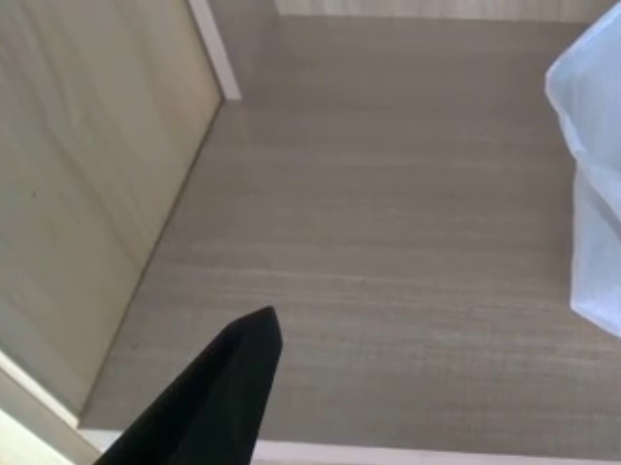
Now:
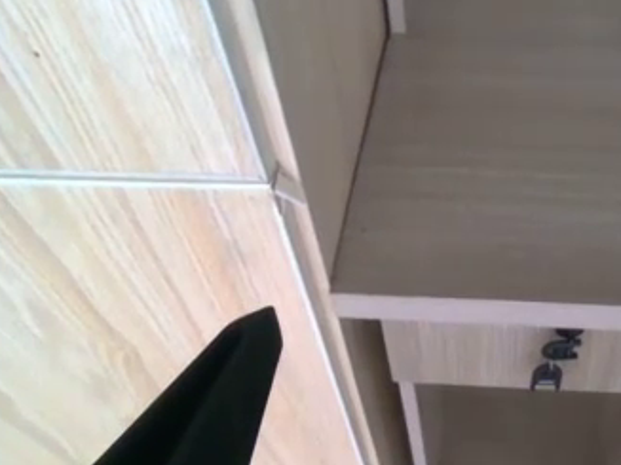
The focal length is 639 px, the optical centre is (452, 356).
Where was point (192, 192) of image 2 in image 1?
out of view
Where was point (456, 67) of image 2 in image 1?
[289, 141]
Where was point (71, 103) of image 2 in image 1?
out of view
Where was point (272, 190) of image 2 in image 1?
out of view
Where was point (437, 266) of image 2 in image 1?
hidden
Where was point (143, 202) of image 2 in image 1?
out of view
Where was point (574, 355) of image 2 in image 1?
out of view
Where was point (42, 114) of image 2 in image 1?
out of view
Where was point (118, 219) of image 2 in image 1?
out of view
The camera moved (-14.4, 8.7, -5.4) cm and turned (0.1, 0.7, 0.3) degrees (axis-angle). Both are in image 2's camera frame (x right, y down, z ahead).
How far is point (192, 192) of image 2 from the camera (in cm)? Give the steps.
Same point in image 1: out of view, so can't triangulate
Depth by eye ≈ 33.9 cm
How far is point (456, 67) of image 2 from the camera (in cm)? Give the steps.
Same point in image 1: (289, 141)
Lens distortion: small
Without the rotation = (289, 141) rotated by (-0.1, -0.7, -0.3) degrees = (280, 142)
Parallax in x = 280 - 456 = -176 px
Pixels from centre = 280 - 452 = -172 px
Depth = (focal length * move right - pixels from centre * move ahead) / parallax = (639 * (-14.4) - (-172) * (-5.4)) / (-176) = (-9201.6 - 928.8) / (-176) = -10130.4 / (-176) = 57.6 cm
